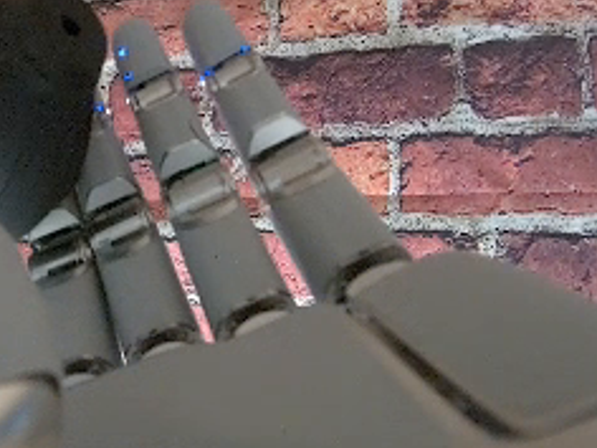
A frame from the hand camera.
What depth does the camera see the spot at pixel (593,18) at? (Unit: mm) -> 558 millimeters
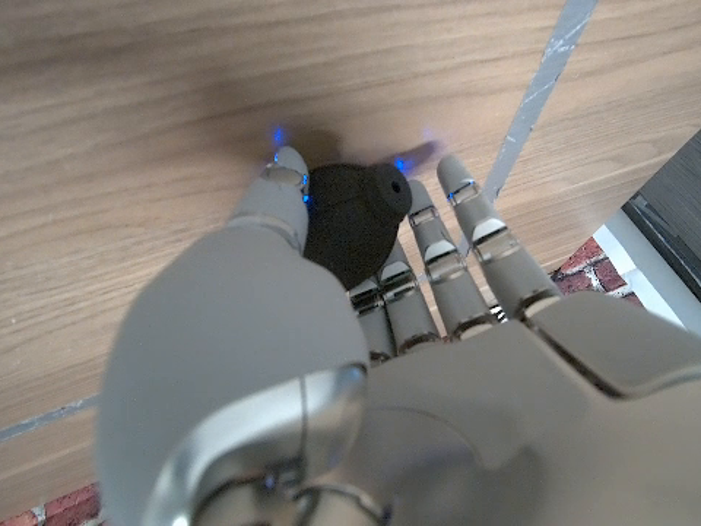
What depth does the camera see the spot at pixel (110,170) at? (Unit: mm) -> 127 millimeters
